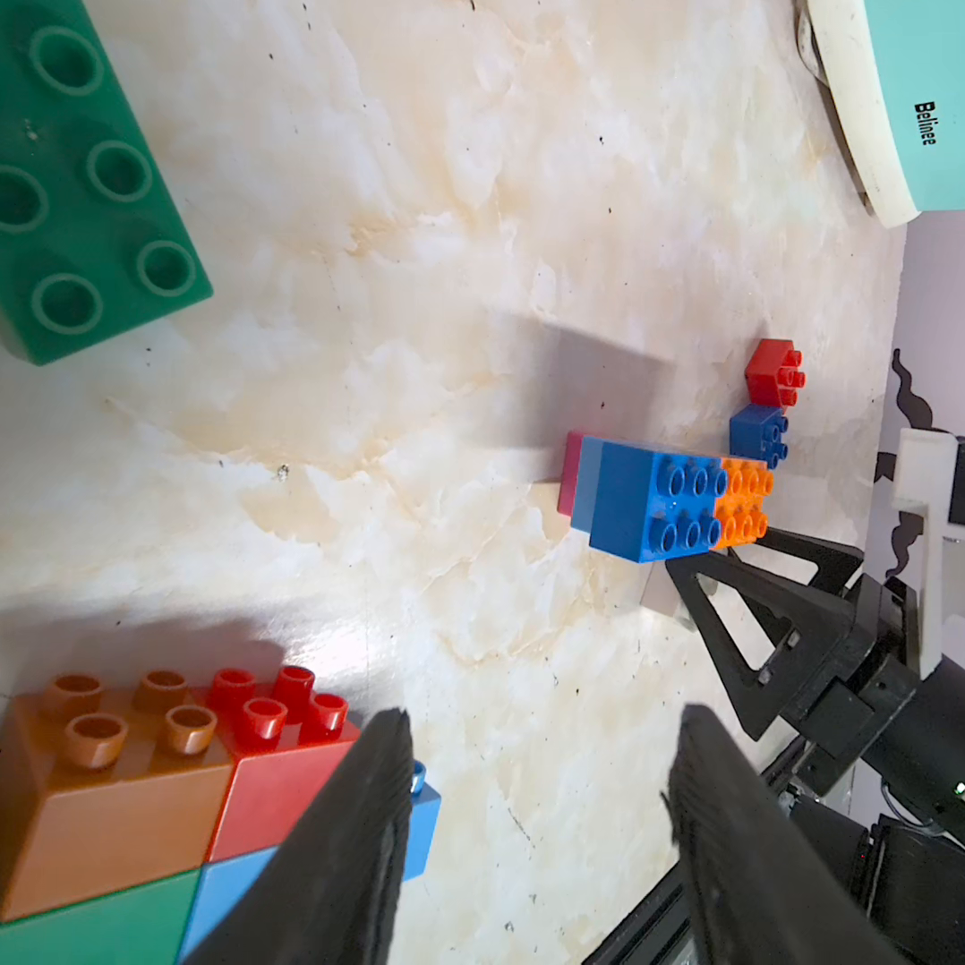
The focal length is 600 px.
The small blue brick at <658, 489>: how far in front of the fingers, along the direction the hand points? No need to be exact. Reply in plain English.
The along-axis distance from the fingertips to the small blue brick at <658, 489> works out to 9 cm.

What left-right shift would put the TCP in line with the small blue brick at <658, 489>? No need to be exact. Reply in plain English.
The side-to-side move that centers the gripper on the small blue brick at <658, 489> is 4 cm right.

